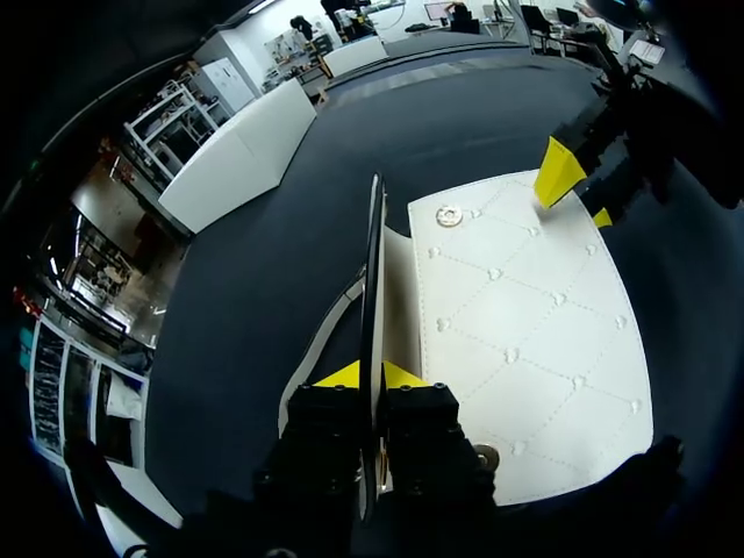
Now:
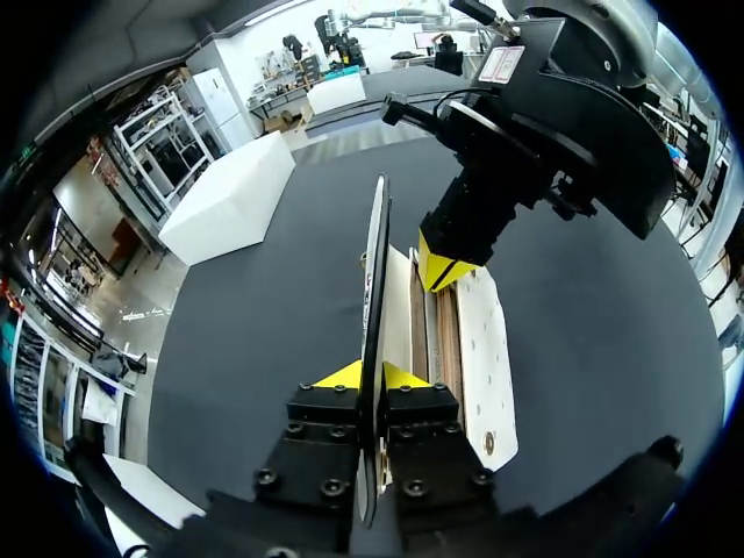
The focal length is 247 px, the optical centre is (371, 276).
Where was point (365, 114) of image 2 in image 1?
[389, 67]
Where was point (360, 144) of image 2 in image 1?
[390, 84]
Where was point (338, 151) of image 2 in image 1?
[365, 93]
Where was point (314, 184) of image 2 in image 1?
[340, 123]
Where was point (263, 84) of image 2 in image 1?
[276, 68]
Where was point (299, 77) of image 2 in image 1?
[312, 57]
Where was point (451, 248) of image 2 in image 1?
moved
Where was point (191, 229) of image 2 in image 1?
[193, 185]
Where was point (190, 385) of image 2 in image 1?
[185, 373]
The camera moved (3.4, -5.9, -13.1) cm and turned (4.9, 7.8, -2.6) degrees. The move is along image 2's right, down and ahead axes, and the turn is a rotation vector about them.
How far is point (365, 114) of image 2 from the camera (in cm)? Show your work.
Same point in image 1: (389, 67)
Lens distortion: too large to triangulate
Estimated depth ≈ 98.2 cm
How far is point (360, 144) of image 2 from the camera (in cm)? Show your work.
Same point in image 1: (390, 84)
Lens distortion: too large to triangulate
Estimated depth ≈ 71.6 cm
